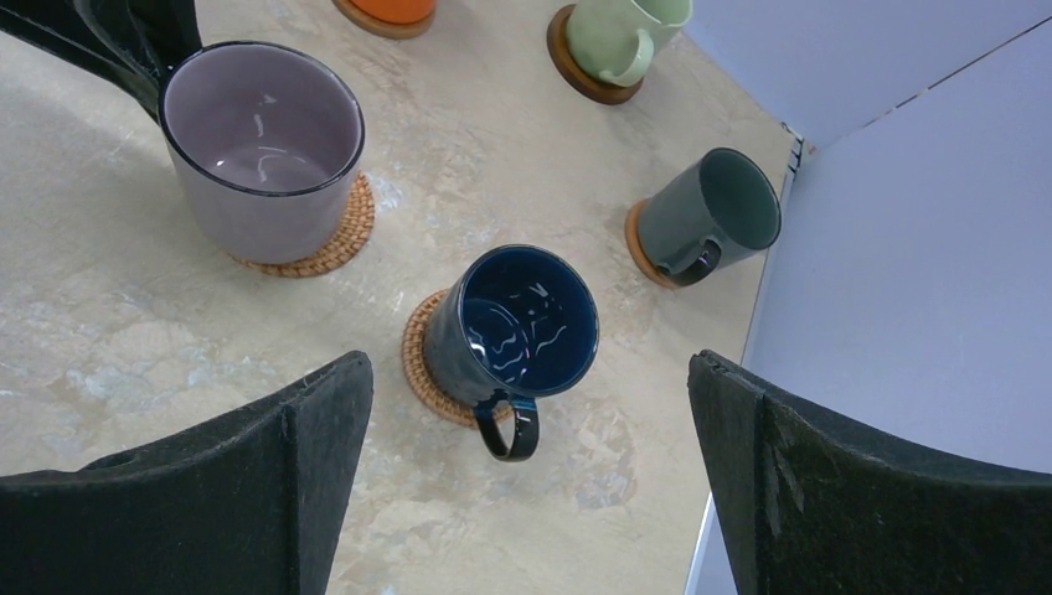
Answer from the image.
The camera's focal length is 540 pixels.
how wide the purple-grey cup @ (261,112) is? I need it in centimeters.
Answer: Close to 8.9 cm.
how wide the dark grey-green cup @ (710,220) is? I need it in centimeters.
Answer: Close to 8.1 cm.
Tell me how far into the scene the dark grey-green cup @ (710,220) sits, measured from the camera. I need it in centimeters.
Answer: Roughly 40.2 cm from the viewpoint.
Compute the real length of the dark grey-green cup @ (710,220). I need it in centimeters.
Answer: My estimate is 11.5 cm.
Report the point-to-point distance between the dark blue cup @ (512,327) and the purple-grey cup @ (261,112). I need it in centimeters.
Answer: Approximately 20.1 cm.
